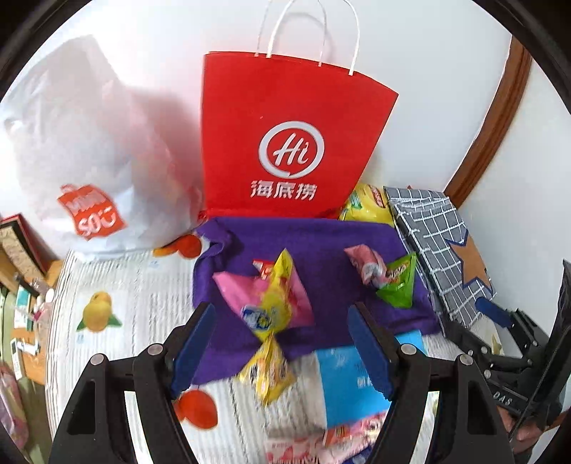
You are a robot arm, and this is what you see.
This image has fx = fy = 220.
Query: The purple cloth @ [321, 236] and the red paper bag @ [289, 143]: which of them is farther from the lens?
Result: the purple cloth
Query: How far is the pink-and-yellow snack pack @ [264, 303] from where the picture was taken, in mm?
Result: 208 mm
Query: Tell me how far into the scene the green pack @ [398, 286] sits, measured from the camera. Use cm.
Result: 29.3 cm
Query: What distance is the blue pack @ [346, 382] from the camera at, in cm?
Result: 18.5 cm
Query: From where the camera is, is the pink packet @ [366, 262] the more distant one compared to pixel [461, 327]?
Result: yes
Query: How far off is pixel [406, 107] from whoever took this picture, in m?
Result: 0.322 m
